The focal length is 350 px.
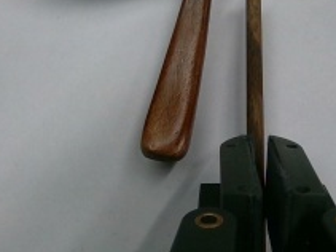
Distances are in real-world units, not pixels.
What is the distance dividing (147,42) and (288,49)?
0.060 metres

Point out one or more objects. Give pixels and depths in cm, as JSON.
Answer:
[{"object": "wooden spoon", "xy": [180, 72], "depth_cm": 12.2}, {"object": "chopstick", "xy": [255, 64], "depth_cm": 13.0}]

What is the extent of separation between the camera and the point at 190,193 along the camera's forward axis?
118 mm

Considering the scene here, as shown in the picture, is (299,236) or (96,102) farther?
(96,102)

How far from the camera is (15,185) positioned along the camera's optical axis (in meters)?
0.127

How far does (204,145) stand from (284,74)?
45 millimetres

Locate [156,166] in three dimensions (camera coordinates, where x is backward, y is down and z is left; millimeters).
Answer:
(-124, 14, 3)

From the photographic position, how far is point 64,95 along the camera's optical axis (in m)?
0.142

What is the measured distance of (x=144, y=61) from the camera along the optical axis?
0.476 ft

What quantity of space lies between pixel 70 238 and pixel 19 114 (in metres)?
0.052

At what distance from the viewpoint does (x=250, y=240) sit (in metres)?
0.074

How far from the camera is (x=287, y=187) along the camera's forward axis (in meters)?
0.074

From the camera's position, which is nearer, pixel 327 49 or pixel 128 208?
pixel 128 208

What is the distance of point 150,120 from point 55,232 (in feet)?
0.157

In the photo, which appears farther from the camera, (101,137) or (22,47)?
(22,47)

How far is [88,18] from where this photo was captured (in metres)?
0.158

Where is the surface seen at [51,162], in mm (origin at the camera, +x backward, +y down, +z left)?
(-129, 13, 40)

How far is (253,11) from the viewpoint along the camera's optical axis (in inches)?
5.48
